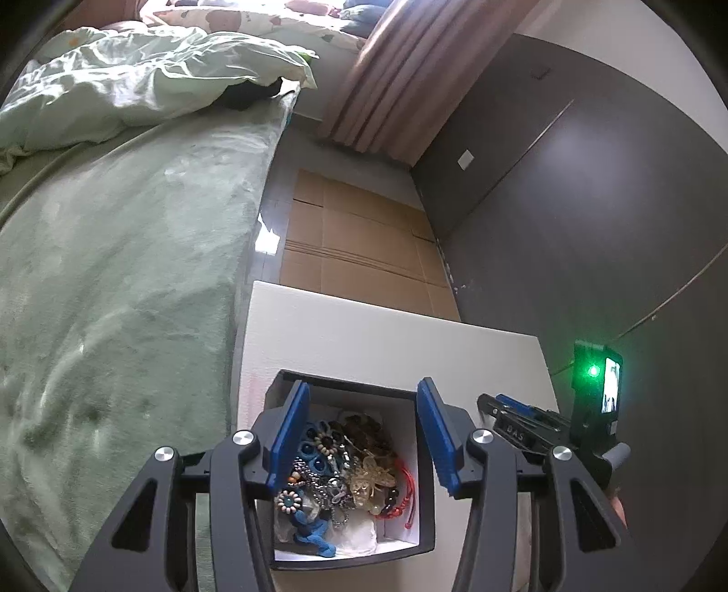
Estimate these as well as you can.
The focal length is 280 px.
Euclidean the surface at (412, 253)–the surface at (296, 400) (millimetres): 1110
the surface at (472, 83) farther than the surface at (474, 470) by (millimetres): 973
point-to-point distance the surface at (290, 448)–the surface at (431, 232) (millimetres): 1357
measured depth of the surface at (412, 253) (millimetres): 1151
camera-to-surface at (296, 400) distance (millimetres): 101
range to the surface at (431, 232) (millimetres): 1320
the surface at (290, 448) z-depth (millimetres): 87
